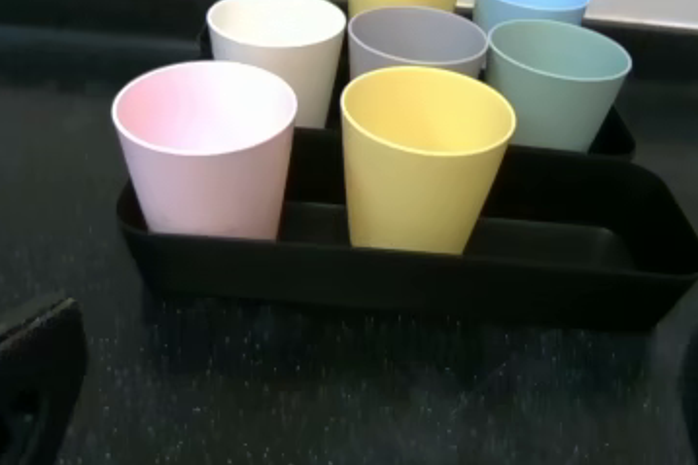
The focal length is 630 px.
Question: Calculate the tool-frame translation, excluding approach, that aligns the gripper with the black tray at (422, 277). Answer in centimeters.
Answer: 2.2 cm right and 9.8 cm down

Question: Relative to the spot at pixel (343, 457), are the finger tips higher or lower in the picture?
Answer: higher

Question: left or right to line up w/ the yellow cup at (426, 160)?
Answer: right

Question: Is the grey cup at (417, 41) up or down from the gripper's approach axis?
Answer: down

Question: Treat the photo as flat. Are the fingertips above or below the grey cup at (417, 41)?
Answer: below

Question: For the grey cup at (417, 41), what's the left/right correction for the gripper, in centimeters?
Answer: 2.1 cm right

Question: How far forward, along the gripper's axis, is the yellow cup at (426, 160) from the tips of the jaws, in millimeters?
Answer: 154 mm

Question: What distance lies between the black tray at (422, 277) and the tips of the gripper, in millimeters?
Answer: 184 mm

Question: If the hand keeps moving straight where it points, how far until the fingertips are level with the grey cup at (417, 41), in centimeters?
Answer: 30.0 cm

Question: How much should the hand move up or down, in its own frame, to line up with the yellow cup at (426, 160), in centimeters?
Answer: 4.1 cm down

